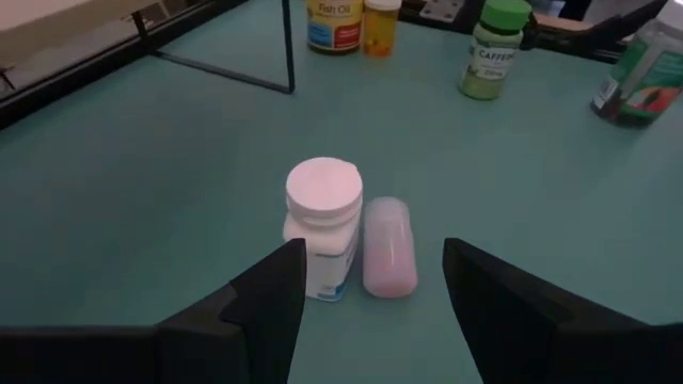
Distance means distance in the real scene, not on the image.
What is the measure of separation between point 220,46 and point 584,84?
1.493ft

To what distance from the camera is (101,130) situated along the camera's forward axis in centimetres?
31.9

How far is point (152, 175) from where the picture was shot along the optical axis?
284 mm

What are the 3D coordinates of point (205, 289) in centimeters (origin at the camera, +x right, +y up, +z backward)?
(-8.8, -6.0, -21.9)

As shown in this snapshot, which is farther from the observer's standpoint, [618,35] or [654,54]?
[618,35]

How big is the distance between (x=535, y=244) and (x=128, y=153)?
13.48 inches

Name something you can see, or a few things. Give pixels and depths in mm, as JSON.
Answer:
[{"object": "upright white-capped medicine bottle", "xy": [323, 223], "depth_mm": 169}, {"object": "small pinkish bottle", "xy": [388, 248], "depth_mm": 210}]

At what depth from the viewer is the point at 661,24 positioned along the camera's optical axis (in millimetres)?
311

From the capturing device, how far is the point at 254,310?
64 millimetres

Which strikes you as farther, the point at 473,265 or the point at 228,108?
the point at 228,108

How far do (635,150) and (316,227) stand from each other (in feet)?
1.142

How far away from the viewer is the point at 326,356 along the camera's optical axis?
0.195 metres

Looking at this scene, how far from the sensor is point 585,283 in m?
0.235

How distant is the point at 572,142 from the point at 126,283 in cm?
40.2

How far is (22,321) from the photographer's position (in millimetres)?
199

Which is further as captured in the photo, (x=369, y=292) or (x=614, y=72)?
(x=614, y=72)

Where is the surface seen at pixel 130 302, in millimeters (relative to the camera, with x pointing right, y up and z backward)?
(-131, -66, -210)

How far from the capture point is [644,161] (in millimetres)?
326
